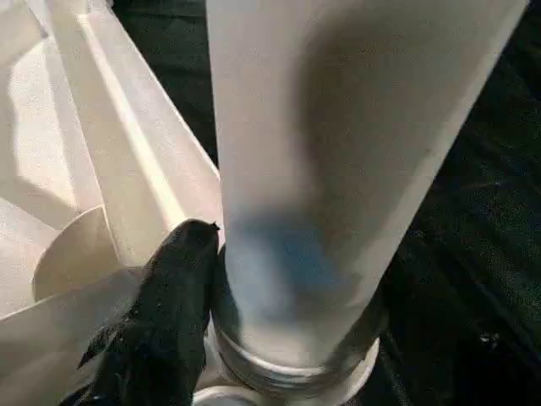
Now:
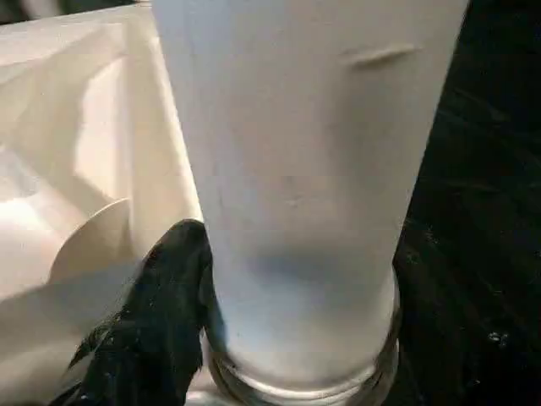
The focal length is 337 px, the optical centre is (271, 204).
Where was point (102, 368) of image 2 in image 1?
on the gripper
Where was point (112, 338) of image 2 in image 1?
on the gripper
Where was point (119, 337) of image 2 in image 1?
on the gripper
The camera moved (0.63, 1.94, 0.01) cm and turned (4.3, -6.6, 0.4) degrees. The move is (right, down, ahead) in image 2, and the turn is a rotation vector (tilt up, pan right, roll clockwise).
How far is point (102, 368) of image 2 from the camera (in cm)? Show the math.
In image 1: it moves with the camera, so can't triangulate
Depth by eye ≈ 5.7 cm
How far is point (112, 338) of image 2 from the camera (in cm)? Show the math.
In image 1: it moves with the camera, so can't triangulate
Depth by eye ≈ 6.2 cm
